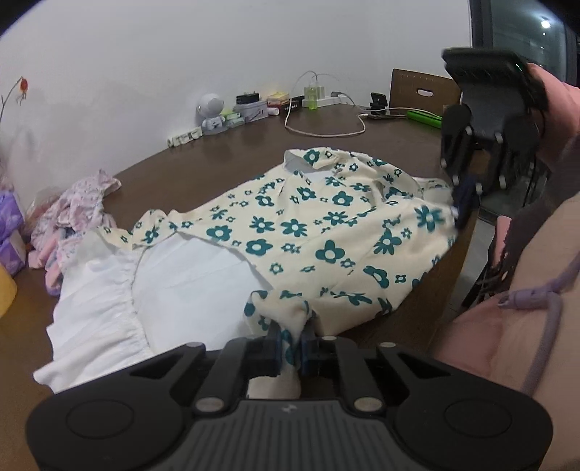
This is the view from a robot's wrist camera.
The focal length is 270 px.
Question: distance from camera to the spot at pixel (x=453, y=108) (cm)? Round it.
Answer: 24cm

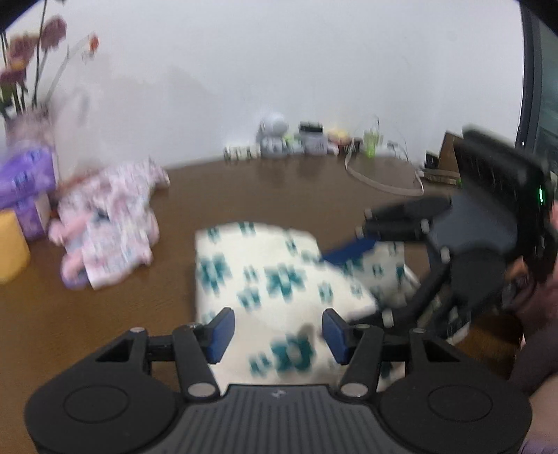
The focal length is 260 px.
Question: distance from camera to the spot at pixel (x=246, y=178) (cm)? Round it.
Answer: 56cm

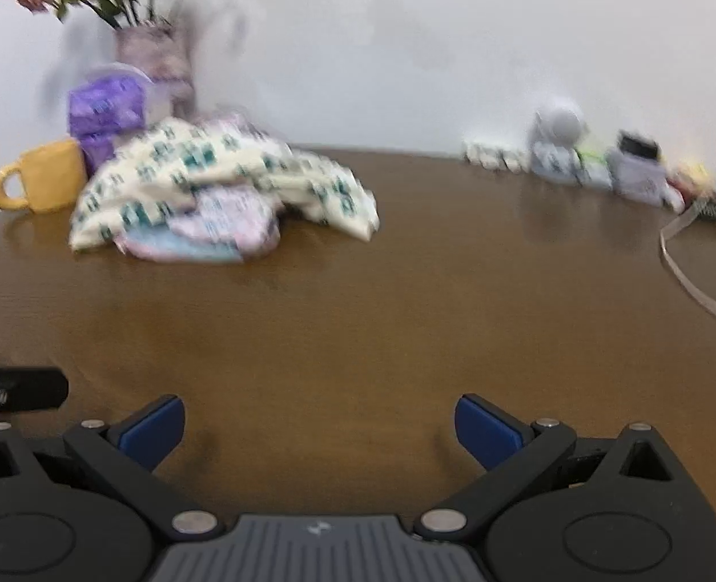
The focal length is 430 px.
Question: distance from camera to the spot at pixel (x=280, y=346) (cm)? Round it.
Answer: 25cm

